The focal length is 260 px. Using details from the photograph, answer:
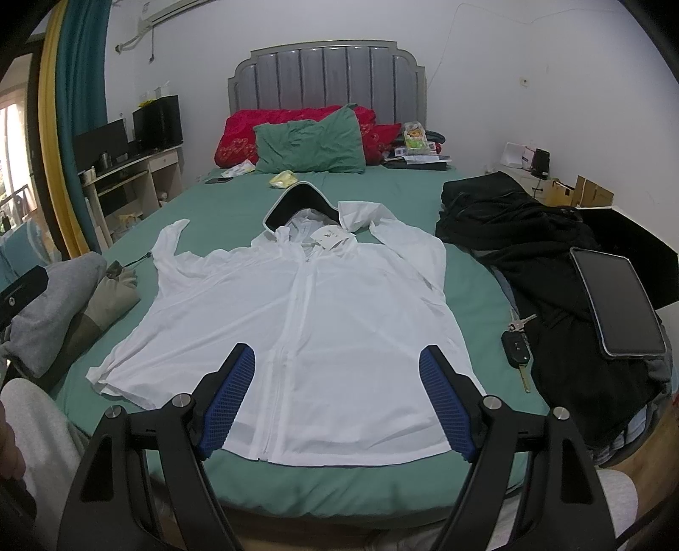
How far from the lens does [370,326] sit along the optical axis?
14.20 inches

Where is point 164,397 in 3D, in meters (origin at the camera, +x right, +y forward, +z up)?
(-0.225, 0.258, -0.151)

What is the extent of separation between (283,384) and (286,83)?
196.2 cm

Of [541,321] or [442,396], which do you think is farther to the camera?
[541,321]

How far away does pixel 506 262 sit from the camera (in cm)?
42.2

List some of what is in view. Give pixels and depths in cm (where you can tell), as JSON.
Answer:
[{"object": "paper tag", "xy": [329, 238], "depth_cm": 55.4}, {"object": "car key", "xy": [516, 346], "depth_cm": 29.8}, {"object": "tablet", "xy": [615, 301]}]

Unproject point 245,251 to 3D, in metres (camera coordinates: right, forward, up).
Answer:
(-0.210, 0.556, 0.065)

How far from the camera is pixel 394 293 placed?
41.5 centimetres

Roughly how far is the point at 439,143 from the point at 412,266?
128.7cm

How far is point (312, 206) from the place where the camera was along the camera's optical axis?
26.07 inches

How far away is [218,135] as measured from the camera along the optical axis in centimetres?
169.3

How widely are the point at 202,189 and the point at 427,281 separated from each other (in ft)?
3.897

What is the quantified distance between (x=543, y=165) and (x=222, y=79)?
260.4cm

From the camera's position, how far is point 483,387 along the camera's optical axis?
0.875ft

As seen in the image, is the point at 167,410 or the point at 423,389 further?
the point at 423,389

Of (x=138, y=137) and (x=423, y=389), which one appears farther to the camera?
(x=138, y=137)

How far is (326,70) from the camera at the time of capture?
1395 mm

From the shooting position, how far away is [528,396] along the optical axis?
24.1cm
